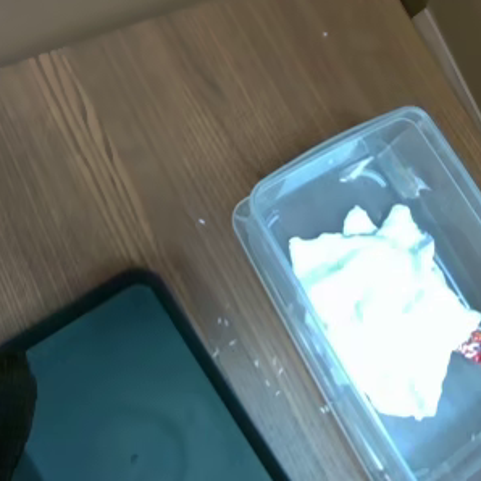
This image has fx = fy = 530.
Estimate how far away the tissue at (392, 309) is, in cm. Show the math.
True span: about 17.1 cm
Opposite edges: (343, 231), (442, 389)
Span in the image = sqrt((442 - 343)^2 + (389 - 231)^2) = 186 px
Depth = focal length * true span / span in the image = 530 * 17.1 / 186 = 48.7 cm
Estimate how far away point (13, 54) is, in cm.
49.1
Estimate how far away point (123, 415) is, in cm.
43.3
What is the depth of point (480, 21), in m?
0.594
